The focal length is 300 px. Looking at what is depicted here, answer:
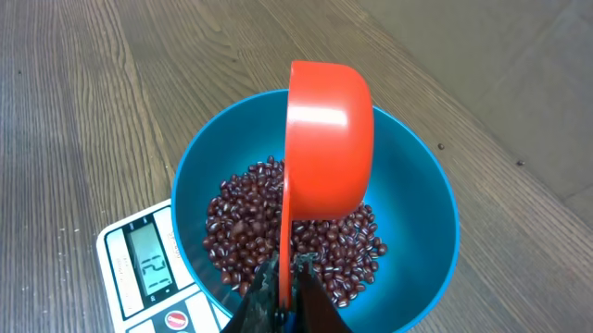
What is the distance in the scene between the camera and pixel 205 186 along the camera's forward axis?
201mm

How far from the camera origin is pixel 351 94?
0.324 ft

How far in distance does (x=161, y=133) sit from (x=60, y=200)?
10.4 centimetres

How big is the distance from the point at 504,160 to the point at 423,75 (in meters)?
0.156

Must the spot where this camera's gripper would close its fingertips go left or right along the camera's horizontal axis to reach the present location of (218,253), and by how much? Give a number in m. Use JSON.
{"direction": "left", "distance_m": 0.047}

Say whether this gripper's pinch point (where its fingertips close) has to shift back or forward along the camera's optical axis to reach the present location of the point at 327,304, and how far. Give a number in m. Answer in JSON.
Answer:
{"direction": "back", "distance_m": 0.030}

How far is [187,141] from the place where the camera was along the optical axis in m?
0.307

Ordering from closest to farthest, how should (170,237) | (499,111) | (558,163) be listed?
(170,237), (558,163), (499,111)

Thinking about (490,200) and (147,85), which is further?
(147,85)

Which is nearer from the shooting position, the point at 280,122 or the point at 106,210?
the point at 280,122

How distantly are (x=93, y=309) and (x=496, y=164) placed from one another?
41.6 cm

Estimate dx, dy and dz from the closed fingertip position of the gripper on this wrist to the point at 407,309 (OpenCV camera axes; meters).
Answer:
(0.059, 0.040, 0.061)

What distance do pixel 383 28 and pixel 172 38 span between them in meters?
0.321

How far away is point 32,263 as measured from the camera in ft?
0.739

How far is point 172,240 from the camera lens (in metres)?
0.229

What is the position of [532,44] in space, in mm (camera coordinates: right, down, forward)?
(249, -126, 312)

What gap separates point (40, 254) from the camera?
0.229m

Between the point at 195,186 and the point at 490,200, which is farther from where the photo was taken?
the point at 490,200

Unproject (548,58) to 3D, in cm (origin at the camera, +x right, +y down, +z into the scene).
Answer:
(25.9, -10.8, 30.3)

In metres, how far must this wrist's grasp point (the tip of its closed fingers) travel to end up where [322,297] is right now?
0.029

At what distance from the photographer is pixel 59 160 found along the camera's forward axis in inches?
10.86

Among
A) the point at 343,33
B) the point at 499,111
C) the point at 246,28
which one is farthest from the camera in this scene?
the point at 343,33

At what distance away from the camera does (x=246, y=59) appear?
39.3 cm

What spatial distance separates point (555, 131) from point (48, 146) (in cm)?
51.3

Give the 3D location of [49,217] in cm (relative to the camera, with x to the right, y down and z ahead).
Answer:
(-20.1, 4.4, 24.5)

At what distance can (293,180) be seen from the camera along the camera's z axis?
96mm

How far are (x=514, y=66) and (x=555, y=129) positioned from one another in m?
0.081
